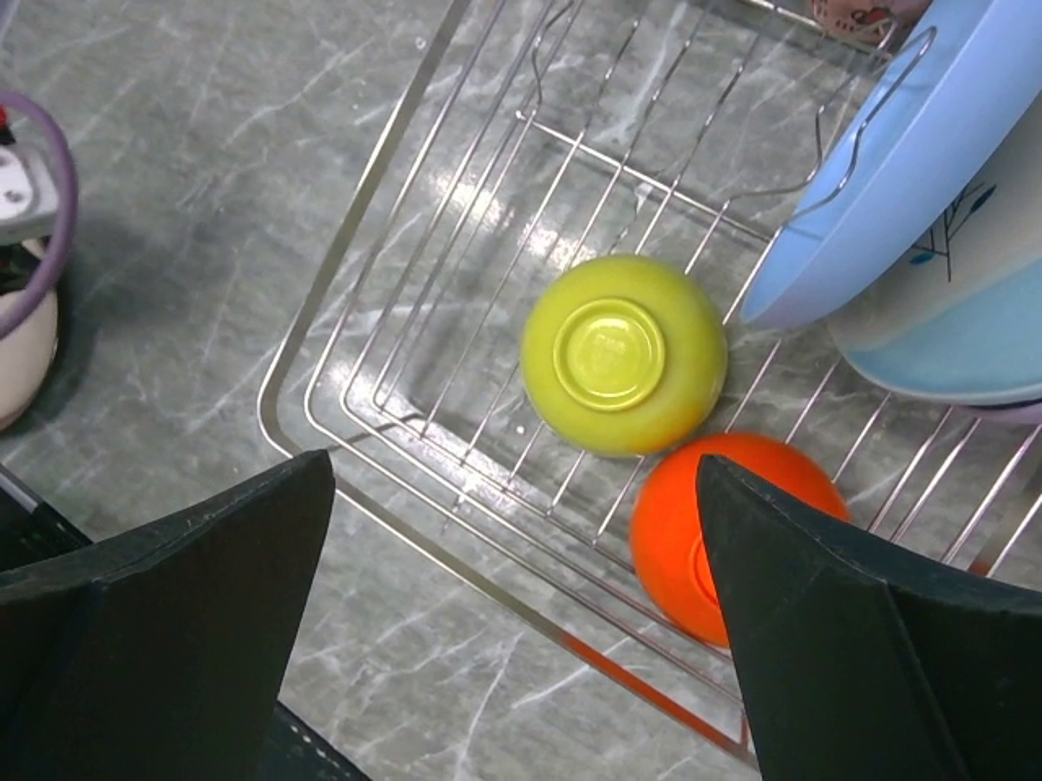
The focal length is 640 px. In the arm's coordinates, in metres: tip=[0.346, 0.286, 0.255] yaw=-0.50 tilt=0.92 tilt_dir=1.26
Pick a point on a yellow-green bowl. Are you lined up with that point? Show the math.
Yellow-green bowl: pixel (624, 345)
Spot straight below the gripper: (612, 431)
Error right in the image ~ 0.007 m
Error up in the image ~ 0.040 m
Image right, in the arm's axes = (cos(yaw), sin(yaw)) = (cos(-0.50), sin(-0.50)) = (0.878, -0.479)
Image up, in the arm's axes = (-sin(yaw), cos(yaw)) = (0.479, 0.878)
Move = error right * image right + error up * image up = 0.007 * (0.878, -0.479) + 0.040 * (0.479, 0.878) = (0.025, 0.032) m
Target = tip + move = (0.346, 0.286) + (0.025, 0.032) = (0.371, 0.318) m
Length of the move = sqrt(0.025**2 + 0.032**2) = 0.041 m
Lined up (within 0.02 m)? 0.041 >= 0.02, so no
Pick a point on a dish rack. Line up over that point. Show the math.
Dish rack: pixel (562, 130)
Spot straight below the gripper: (612, 431)
Error right in the image ~ -0.040 m
Error up in the image ~ 0.179 m
Image right, in the arm's axes = (cos(yaw), sin(yaw)) = (cos(-0.50), sin(-0.50)) = (0.878, -0.479)
Image up, in the arm's axes = (-sin(yaw), cos(yaw)) = (0.479, 0.878)
Move = error right * image right + error up * image up = -0.040 * (0.878, -0.479) + 0.179 * (0.479, 0.878) = (0.051, 0.176) m
Target = tip + move = (0.346, 0.286) + (0.051, 0.176) = (0.397, 0.462) m
Length of the move = sqrt(0.051**2 + 0.176**2) = 0.183 m
Lined up already (within 0.02 m)? 0.183 >= 0.02, so no
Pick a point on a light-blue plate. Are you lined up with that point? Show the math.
Light-blue plate: pixel (946, 117)
Spot straight below the gripper: (612, 431)
Error right in the image ~ 0.103 m
Error up in the image ~ 0.086 m
Image right, in the arm's axes = (cos(yaw), sin(yaw)) = (cos(-0.50), sin(-0.50)) = (0.878, -0.479)
Image up, in the arm's axes = (-sin(yaw), cos(yaw)) = (0.479, 0.878)
Move = error right * image right + error up * image up = 0.103 * (0.878, -0.479) + 0.086 * (0.479, 0.878) = (0.132, 0.026) m
Target = tip + move = (0.346, 0.286) + (0.132, 0.026) = (0.478, 0.312) m
Length of the move = sqrt(0.132**2 + 0.026**2) = 0.135 m
Lined up (within 0.02 m)? 0.135 >= 0.02, so no
